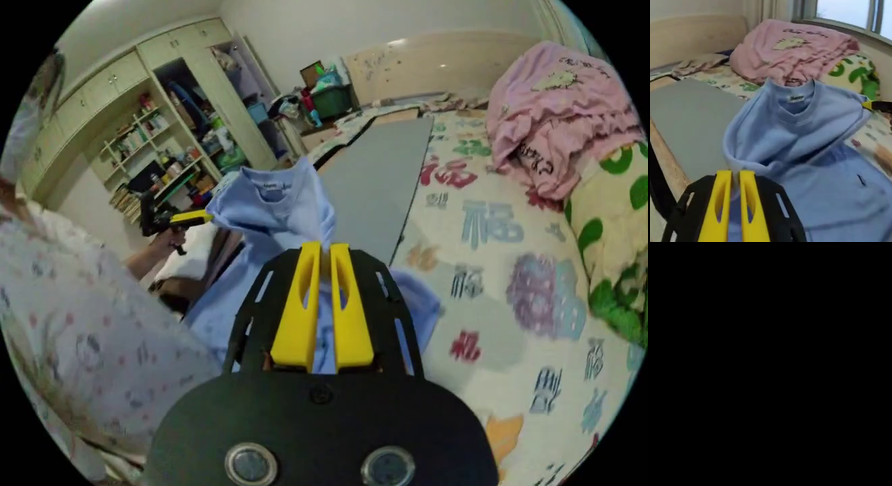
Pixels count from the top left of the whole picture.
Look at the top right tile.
Measured from the camera, the grey board at <687, 120> is 61.6 cm away.
Pixel <653, 207> has a depth from the camera of 25.6 cm.
Relative to the camera, pixel <853, 75> sits at a depth of 92.1 cm.
Of pixel <657, 239> and pixel <730, 37>, the one sitting further away is pixel <730, 37>.
The depth at pixel <834, 63> is 101.6 cm.
